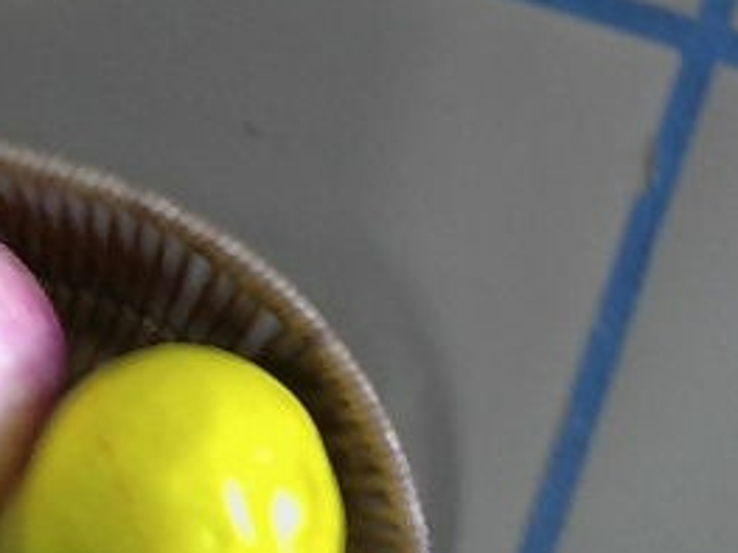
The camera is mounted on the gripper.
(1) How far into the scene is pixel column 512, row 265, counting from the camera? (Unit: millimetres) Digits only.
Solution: 354
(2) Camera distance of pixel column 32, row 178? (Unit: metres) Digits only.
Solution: 0.318
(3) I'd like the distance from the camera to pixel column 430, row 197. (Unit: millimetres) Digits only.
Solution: 355
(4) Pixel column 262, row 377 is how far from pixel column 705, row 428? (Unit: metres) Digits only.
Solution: 0.127
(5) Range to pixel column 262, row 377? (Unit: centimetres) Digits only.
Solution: 30.7
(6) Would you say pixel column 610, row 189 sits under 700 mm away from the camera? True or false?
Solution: True.
